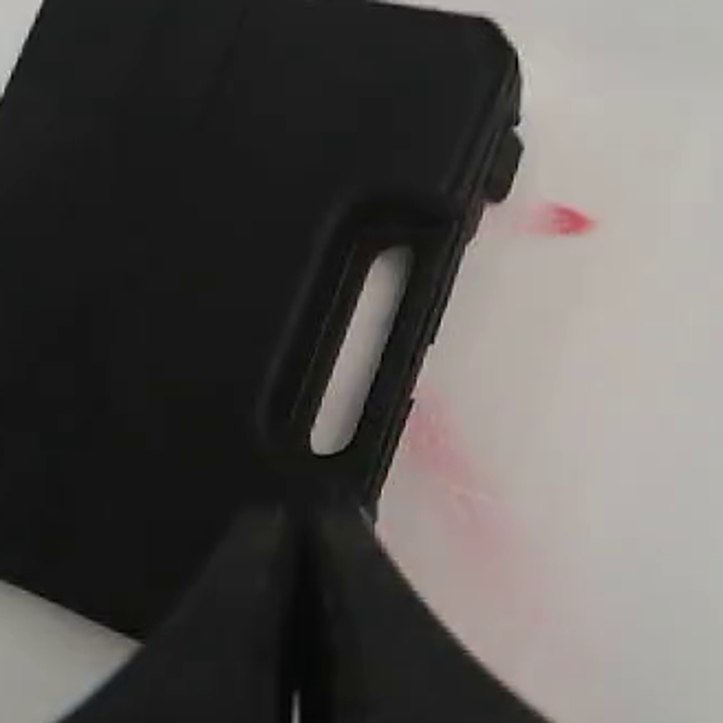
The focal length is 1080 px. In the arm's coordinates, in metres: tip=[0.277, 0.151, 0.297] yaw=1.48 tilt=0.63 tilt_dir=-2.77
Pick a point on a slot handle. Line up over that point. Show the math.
Slot handle: at (355, 347)
Spot straight below the gripper: (528, 586)
Error right in the picture ≈ -0.069 m
Error up in the picture ≈ 0.097 m
Picture right, in the arm's axes = (cos(yaw), sin(yaw)) = (cos(1.48), sin(1.48)) = (0.091, 0.996)
Picture up, in the arm's axes = (-sin(yaw), cos(yaw)) = (-0.996, 0.091)
Move = error right × picture right + error up × picture up = -0.069 × (0.091, 0.996) + 0.097 × (-0.996, 0.091) = (-0.103, -0.060) m
Target = tip + move = (0.277, 0.151) + (-0.103, -0.060) = (0.174, 0.091) m
Length of the move = √((-0.103)² + (-0.060)²) = 0.119 m
Lined up before the move (within 0.02 m)? 0.119 ≥ 0.02, so no
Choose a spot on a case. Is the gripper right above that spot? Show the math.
Case: at (133, 292)
Spot straight below the gripper: (528, 586)
Error right in the picture ≈ -0.149 m
Error up in the picture ≈ 0.114 m
Picture right, in the arm's axes = (cos(yaw), sin(yaw)) = (cos(1.48), sin(1.48)) = (0.091, 0.996)
Picture up, in the arm's axes = (-sin(yaw), cos(yaw)) = (-0.996, 0.091)
Move = error right × picture right + error up × picture up = -0.149 × (0.091, 0.996) + 0.114 × (-0.996, 0.091) = (-0.127, -0.138) m
Target = tip + move = (0.277, 0.151) + (-0.127, -0.138) = (0.150, 0.013) m
Length of the move = √((-0.127)² + (-0.138)²) = 0.188 m
Lined up (within 0.02 m)? 0.188 ≥ 0.02, so no
